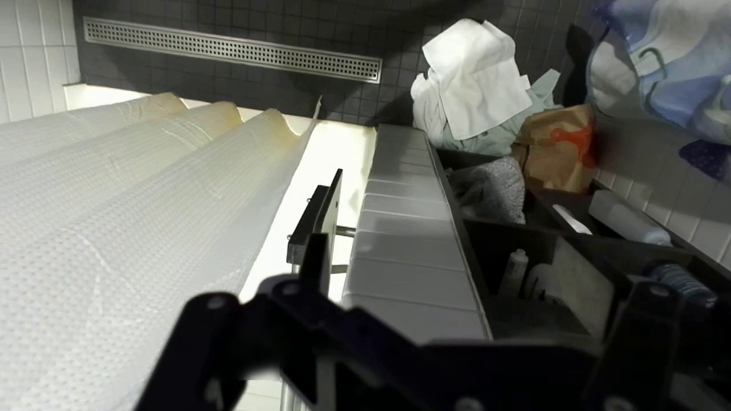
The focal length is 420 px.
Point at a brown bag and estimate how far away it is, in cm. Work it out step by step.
Location: (557, 132)
Edge pixels: (553, 110), (554, 188)
Apparent size = sqrt((554 - 553)^2 + (188 - 110)^2) = 78 px
Physical size: about 19.2 cm
Depth = focal length * physical size / apparent size = 420 * 19.2 / 78 = 103.4 cm
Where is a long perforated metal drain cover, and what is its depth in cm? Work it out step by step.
Location: (267, 55)
Edge pixels: (84, 28), (380, 71)
Apparent size = sqrt((380 - 84)^2 + (71 - 28)^2) = 299 px
Physical size: about 94.2 cm
Depth = focal length * physical size / apparent size = 420 * 94.2 / 299 = 132.3 cm
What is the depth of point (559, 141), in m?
1.010
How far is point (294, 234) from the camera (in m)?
0.687
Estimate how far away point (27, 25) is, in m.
1.190
